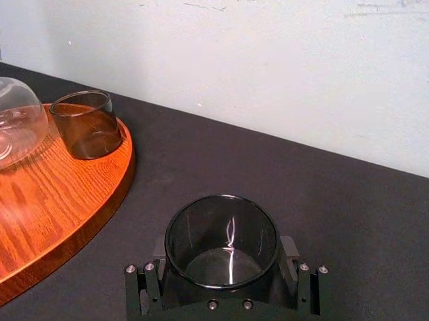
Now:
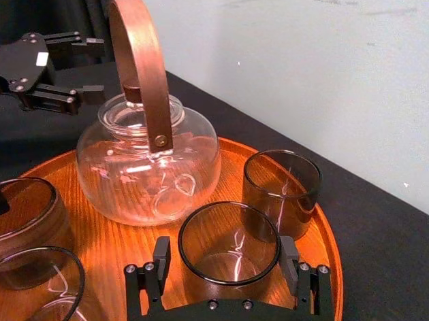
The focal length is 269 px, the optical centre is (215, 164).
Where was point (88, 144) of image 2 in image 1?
out of view
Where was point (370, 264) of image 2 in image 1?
[165, 157]
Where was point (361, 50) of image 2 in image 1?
[139, 11]
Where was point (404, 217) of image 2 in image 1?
[199, 126]
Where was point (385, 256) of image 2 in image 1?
[177, 150]
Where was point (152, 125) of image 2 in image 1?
out of view
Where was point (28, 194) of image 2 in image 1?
out of view
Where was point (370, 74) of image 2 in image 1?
[151, 28]
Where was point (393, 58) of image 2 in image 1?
[158, 13]
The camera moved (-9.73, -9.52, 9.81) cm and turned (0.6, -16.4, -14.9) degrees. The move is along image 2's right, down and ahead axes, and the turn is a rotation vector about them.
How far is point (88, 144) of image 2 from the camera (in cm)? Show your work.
In image 1: out of view, so can't triangulate
Estimated depth ≈ 24.5 cm
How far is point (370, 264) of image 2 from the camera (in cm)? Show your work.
In image 1: (165, 157)
Lens distortion: small
Without the rotation = (165, 157) rotated by (-0.6, 16.4, 14.9) degrees = (245, 157)
Disparity in x = 245 - 370 = -125 px
Pixels from centre = 245 - 215 = 30 px
Depth = (focal length * move right - pixels from centre * move ahead) / disparity = (269 * (-9.73) - 30 * 9.81) / (-125) = (-2617.37 - 294.3) / (-125) = -2911.67 / (-125) = 23.3 cm
